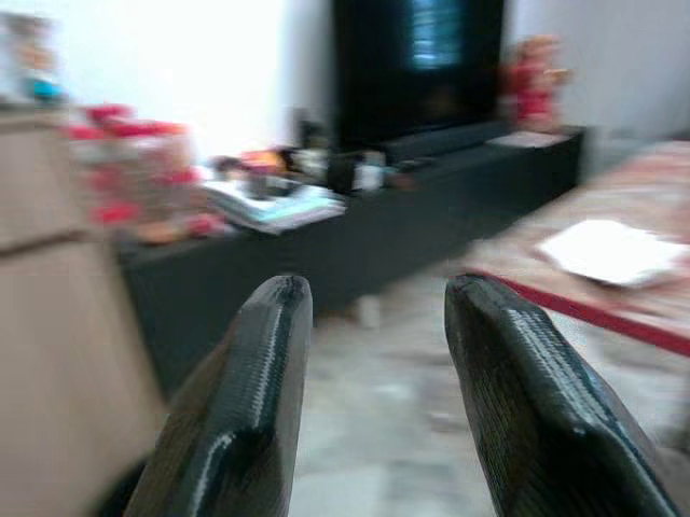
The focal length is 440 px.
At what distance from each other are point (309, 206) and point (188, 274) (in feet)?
1.05

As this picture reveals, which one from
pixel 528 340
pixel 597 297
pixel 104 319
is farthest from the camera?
pixel 104 319

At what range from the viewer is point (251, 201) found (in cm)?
102.8

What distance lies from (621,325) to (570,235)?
0.14 metres

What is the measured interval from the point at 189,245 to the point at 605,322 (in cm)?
80.8

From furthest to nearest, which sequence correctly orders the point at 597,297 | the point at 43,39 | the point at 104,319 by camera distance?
the point at 43,39, the point at 104,319, the point at 597,297

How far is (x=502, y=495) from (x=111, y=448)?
3.133 feet

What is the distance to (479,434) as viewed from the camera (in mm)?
82

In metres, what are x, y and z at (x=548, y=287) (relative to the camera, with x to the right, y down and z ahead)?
(0.188, 0.029, 0.414)

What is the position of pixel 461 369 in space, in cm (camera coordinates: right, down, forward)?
(2.4, 2.4, 9.3)

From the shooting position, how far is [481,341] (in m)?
0.08

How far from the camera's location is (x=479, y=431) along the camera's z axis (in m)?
0.08

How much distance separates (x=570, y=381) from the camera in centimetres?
5.9

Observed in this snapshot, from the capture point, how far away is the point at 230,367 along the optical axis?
6.3 cm

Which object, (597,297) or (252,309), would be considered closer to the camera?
(252,309)

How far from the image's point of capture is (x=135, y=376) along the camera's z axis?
0.82 meters

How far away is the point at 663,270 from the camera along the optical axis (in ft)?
1.40

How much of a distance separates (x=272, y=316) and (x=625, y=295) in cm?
41.0

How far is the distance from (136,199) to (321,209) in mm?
413

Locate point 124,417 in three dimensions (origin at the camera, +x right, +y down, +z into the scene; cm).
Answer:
(-42.8, 30.7, 82.8)

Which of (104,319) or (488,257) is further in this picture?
(104,319)

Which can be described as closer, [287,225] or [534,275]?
[534,275]

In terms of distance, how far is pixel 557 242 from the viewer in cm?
47.7
